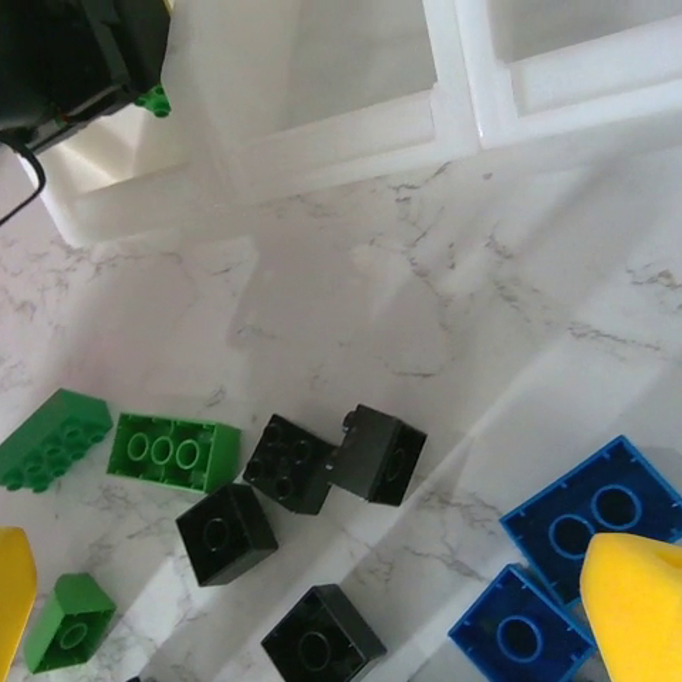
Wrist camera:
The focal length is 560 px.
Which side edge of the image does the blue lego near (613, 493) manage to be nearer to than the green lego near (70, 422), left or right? right
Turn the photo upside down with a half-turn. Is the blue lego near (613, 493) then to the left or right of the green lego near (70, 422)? left
